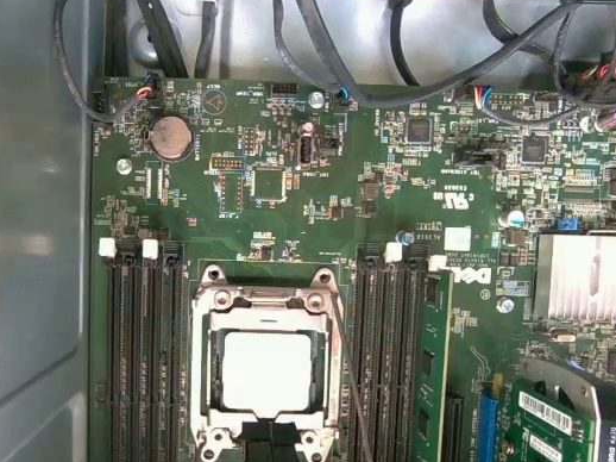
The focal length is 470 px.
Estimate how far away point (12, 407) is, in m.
0.17
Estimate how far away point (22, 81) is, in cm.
16.9
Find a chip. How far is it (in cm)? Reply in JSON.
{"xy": [419, 125], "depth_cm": 23.6}
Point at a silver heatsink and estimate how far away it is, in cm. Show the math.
Position in the image: (580, 268)
Endpoints: (579, 236), (579, 319)
Size in pixels = 319 - 236 = 83 px
Physical size ≈ 4.1 cm
Distance = focal length · physical size / size in pixels = 470 · 4.1 / 83 = 23.2 cm
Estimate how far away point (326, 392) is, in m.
0.24
